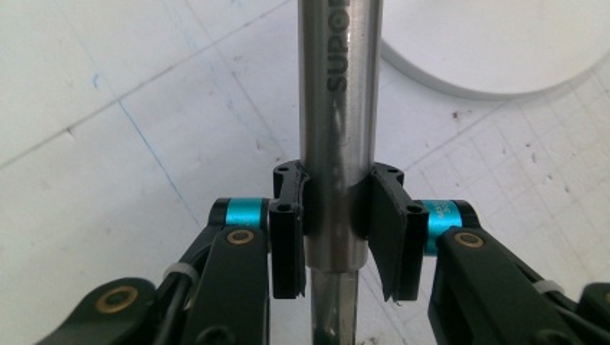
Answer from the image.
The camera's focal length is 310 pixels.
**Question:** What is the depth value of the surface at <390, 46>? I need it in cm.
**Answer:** About 18.3 centimeters.

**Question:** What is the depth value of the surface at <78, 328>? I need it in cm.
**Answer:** About 4.7 centimeters.

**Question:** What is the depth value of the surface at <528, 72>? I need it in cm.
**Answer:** About 19.0 centimeters.

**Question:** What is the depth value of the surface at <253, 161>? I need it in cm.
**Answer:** About 18.4 centimeters.

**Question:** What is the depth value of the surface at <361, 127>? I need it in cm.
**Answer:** About 7.8 centimeters.

